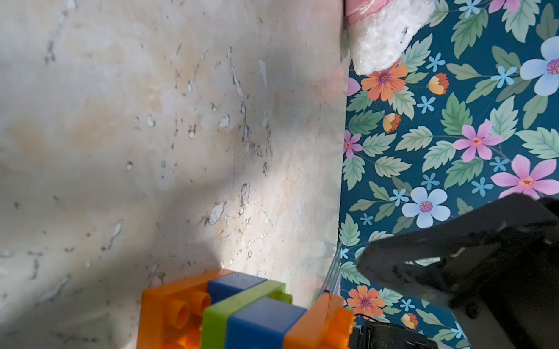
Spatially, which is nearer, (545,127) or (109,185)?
(109,185)

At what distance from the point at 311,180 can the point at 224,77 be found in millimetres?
227

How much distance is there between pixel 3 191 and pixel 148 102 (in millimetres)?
54

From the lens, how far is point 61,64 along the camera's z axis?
0.072 meters

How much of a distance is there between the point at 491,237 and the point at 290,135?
0.571 ft

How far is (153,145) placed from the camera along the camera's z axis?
0.342ft

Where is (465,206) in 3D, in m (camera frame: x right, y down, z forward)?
(0.401, 0.071, 0.679)

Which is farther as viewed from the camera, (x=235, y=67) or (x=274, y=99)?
(x=274, y=99)

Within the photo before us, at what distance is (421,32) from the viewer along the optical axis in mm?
651

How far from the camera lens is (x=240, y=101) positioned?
0.561 ft

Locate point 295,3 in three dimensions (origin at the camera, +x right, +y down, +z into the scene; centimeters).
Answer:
(1.1, -13.5, 26.0)

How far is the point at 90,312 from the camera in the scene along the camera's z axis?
7.9 cm

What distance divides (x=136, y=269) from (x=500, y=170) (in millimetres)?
746

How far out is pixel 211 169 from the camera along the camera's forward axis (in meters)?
0.143

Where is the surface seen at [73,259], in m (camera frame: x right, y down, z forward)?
(-0.061, 0.023, 0.074)

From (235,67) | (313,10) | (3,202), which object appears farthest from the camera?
(313,10)

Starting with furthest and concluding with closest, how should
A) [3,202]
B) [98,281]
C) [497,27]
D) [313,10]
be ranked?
[497,27] > [313,10] > [98,281] > [3,202]

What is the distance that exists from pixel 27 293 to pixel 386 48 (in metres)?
0.527

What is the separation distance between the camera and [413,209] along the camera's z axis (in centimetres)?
71.1

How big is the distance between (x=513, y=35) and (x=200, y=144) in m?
0.699

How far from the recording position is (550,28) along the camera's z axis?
59.7 cm

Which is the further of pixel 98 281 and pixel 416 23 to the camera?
pixel 416 23

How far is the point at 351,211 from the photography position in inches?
29.68
